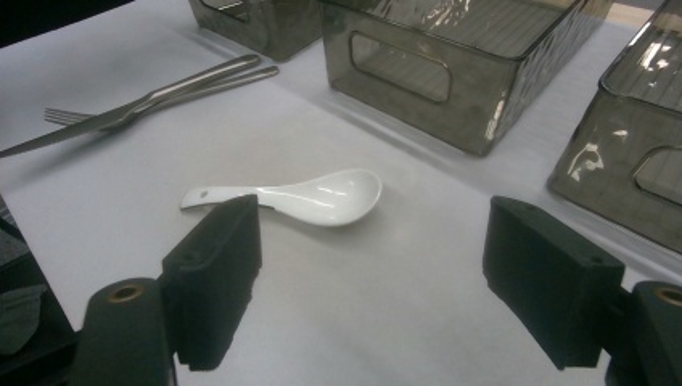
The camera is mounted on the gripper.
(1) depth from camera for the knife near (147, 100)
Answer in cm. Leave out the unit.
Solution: 29.9
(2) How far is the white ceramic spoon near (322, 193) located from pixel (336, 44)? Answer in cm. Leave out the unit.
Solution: 12.2
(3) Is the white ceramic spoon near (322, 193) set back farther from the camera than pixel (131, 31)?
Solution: no
